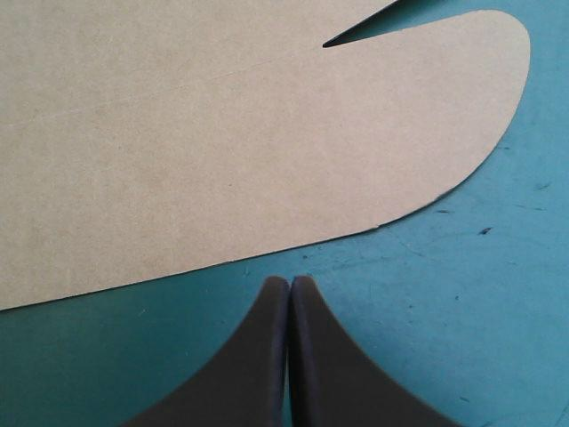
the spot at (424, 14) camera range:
23.3 centimeters
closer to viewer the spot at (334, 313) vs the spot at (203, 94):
the spot at (334, 313)
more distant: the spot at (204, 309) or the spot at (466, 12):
the spot at (466, 12)
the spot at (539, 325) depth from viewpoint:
17.8 centimeters
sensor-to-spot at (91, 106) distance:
24.5 centimeters
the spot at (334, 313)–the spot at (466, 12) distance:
16.7 centimeters
